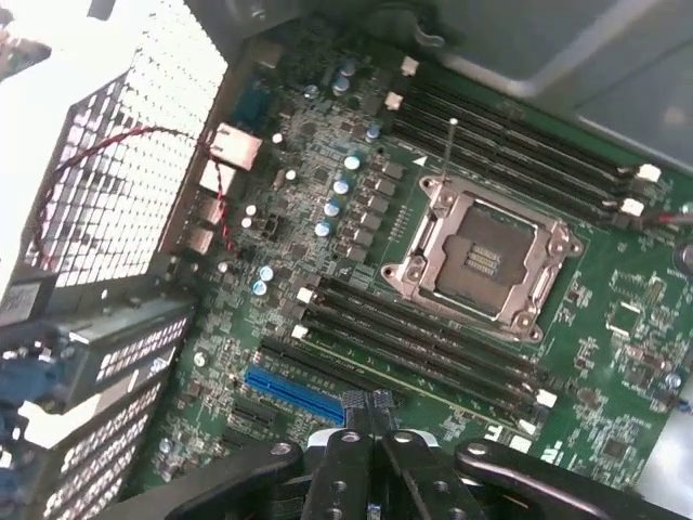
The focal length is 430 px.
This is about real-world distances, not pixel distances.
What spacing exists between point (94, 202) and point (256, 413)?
0.492 feet

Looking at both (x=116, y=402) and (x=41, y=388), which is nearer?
(x=41, y=388)

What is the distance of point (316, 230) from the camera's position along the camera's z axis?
242 millimetres

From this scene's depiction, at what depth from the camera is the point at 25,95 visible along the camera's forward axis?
0.323ft

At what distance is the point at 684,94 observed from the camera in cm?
18.2

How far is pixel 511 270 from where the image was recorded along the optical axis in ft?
0.81

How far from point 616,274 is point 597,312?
2.5 centimetres

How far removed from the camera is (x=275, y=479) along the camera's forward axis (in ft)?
0.29

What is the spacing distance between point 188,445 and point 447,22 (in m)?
0.28

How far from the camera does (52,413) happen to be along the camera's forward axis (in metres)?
0.15

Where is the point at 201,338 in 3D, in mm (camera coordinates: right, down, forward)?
(-86, 44, 256)

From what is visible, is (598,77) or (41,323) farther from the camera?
(598,77)

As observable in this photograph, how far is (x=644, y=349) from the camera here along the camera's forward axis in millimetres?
252

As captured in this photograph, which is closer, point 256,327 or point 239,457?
point 239,457

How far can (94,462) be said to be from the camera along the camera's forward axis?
194 mm

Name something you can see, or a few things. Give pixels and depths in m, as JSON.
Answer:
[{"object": "empty cpu socket", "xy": [482, 255], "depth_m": 0.248}, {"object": "motherboard", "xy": [326, 282], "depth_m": 0.244}]

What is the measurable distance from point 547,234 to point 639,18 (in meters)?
0.12

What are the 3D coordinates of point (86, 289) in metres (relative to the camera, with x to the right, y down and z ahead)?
(-0.103, 0.010, 0.168)
